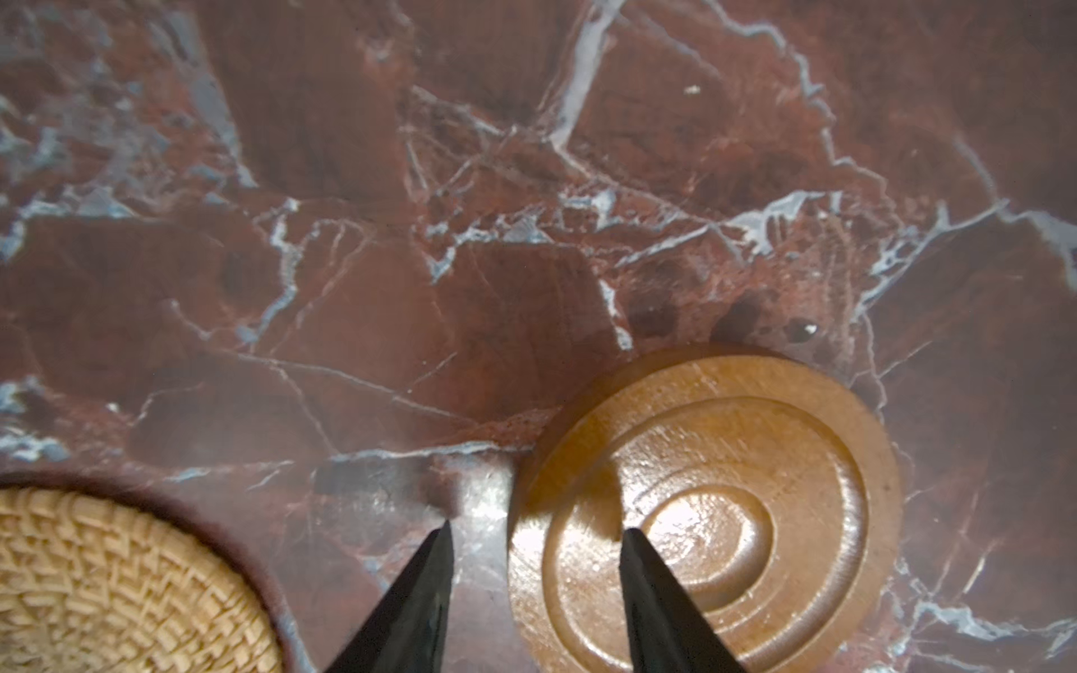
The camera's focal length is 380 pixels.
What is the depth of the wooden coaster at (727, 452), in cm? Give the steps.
Physical span ≈ 10.6 cm
Opposite edges: (512, 512), (900, 514)
Span in the image = sqrt((900 - 512)^2 + (514 - 512)^2) = 388 px
Distance = focal length * physical span / span in the image = 380 * 10.6 / 388 = 10.4 cm
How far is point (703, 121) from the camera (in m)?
0.085
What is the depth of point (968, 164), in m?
0.093
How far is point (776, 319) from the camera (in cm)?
9.9
